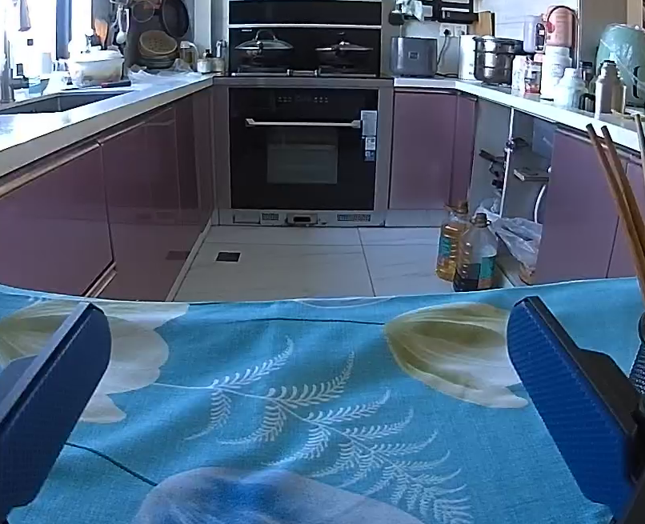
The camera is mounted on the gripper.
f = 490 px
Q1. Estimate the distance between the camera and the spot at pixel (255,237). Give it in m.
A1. Approximately 2.46 m

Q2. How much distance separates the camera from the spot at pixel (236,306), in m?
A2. Approximately 0.41 m

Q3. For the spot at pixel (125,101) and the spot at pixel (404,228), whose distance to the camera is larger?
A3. The spot at pixel (404,228)

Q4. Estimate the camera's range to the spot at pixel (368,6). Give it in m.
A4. Approximately 2.52 m

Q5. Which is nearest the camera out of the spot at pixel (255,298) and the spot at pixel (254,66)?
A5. The spot at pixel (255,298)

